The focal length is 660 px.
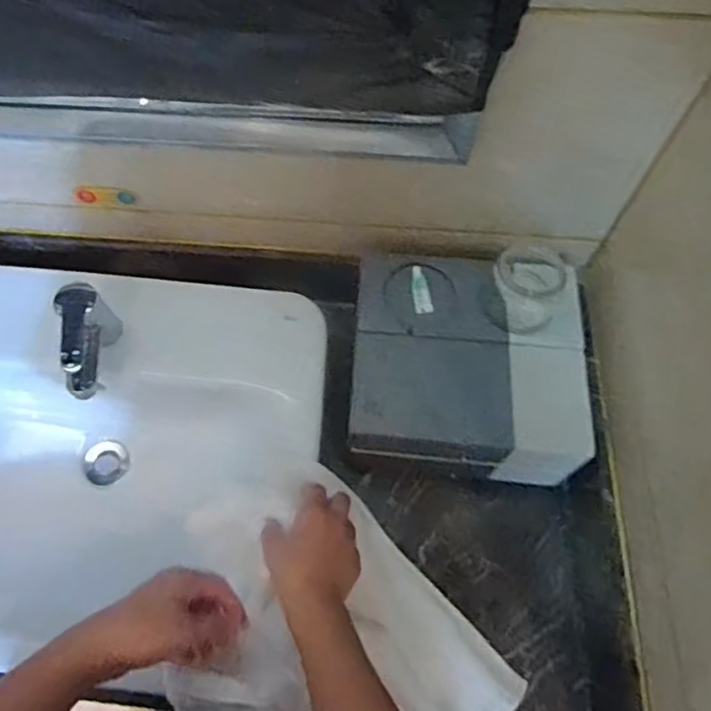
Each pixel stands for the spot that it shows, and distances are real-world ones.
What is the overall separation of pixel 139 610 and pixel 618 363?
0.557 meters

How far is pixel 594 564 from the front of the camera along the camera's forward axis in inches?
31.84

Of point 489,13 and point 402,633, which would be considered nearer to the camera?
point 489,13

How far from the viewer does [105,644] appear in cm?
49.6

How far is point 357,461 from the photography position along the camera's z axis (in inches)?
33.17

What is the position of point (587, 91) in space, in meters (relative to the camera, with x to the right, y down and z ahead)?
(0.235, -0.273, 0.685)

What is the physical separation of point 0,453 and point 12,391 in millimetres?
78

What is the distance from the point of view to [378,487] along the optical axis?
0.833m

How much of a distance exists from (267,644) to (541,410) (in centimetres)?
37.8

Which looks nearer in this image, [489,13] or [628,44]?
[489,13]

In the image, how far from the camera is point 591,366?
80.0 cm

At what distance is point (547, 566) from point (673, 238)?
15.42 inches

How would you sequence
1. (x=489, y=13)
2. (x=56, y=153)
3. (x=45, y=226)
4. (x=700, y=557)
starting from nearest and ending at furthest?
(x=489, y=13)
(x=700, y=557)
(x=56, y=153)
(x=45, y=226)

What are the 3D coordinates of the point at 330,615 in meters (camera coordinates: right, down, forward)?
(-0.023, 0.206, 0.556)

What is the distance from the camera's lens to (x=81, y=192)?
2.406 feet

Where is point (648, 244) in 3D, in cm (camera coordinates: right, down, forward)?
(30.2, -11.9, 72.1)

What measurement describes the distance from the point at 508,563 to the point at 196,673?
15.69 inches

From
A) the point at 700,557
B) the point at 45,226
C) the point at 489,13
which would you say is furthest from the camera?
the point at 45,226

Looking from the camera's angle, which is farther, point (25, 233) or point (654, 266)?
point (25, 233)

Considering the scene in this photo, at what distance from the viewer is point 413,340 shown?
759 mm

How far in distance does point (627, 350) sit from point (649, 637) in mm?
279

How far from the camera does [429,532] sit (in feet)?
2.703

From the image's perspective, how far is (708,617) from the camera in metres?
0.585
